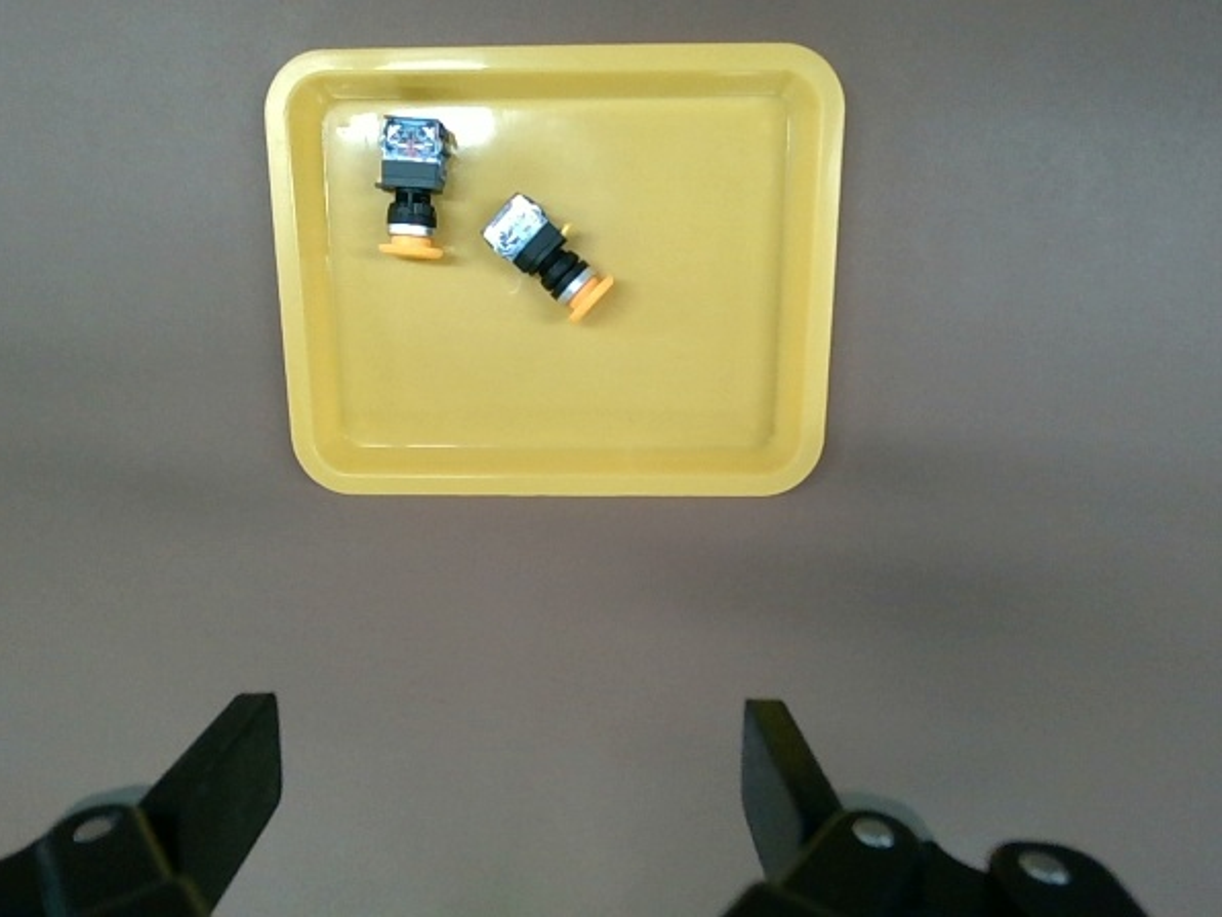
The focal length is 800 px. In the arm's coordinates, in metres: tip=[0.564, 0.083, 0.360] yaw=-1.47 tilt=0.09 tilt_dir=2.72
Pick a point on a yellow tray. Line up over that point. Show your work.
Yellow tray: at (439, 378)
Spot straight below the gripper: (573, 412)
Error right in the image ≈ -0.087 m
Error up in the image ≈ 0.023 m
Image right, in the arm's axes = (cos(yaw), sin(yaw)) = (cos(-1.47), sin(-1.47)) = (0.101, -0.995)
Image up, in the arm's axes = (-sin(yaw), cos(yaw)) = (0.995, 0.101)
Move = error right × image right + error up × image up = -0.087 × (0.101, -0.995) + 0.023 × (0.995, 0.101) = (0.014, 0.089) m
New position = tip + move = (0.564, 0.083) + (0.014, 0.089) = (0.578, 0.172) m
Length of the move = √(0.014² + 0.089²) = 0.090 m
Lined up before moving (within 0.02 m)? 0.090 ≥ 0.02, so no
